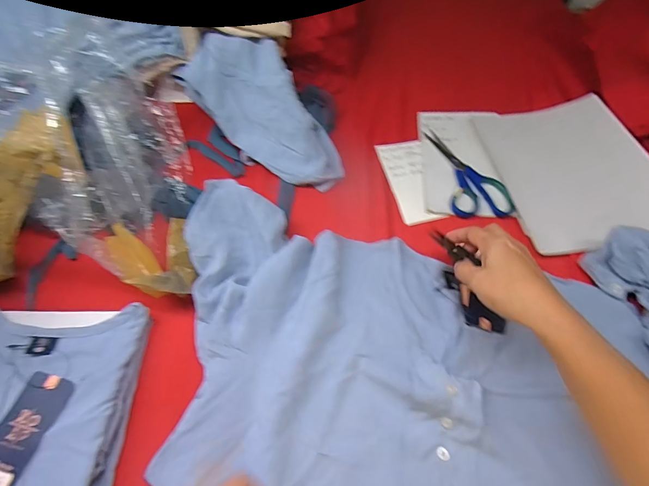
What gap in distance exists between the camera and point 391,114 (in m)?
0.629

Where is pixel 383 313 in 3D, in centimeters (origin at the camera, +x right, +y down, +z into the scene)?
(7.0, 8.3, 43.8)

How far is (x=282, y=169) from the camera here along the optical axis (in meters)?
0.540

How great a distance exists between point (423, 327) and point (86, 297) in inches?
17.62

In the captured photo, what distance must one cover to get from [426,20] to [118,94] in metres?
0.628

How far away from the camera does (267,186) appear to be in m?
0.568

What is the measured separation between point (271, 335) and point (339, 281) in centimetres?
10.3

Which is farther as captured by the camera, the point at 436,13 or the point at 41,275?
the point at 436,13

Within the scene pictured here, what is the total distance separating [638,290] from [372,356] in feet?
1.008

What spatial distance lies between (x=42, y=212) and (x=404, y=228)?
0.425m

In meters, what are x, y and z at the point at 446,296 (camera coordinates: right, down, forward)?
(0.142, 0.063, 0.434)

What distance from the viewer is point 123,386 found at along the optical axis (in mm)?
395

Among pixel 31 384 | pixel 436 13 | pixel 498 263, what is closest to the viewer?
pixel 498 263

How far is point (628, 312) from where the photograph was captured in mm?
419

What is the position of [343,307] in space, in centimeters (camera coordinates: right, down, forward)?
(2.3, 7.7, 43.8)

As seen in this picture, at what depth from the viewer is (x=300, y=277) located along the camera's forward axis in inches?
17.43

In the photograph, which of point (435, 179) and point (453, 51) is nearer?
point (435, 179)

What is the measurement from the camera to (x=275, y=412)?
1.229ft

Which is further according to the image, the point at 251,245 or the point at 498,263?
the point at 251,245

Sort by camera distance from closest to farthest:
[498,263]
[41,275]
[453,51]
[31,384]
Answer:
[498,263] → [31,384] → [41,275] → [453,51]

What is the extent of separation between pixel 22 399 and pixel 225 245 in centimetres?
25.3

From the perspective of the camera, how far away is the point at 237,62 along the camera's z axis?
1.779 ft

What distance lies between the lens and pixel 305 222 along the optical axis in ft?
1.695
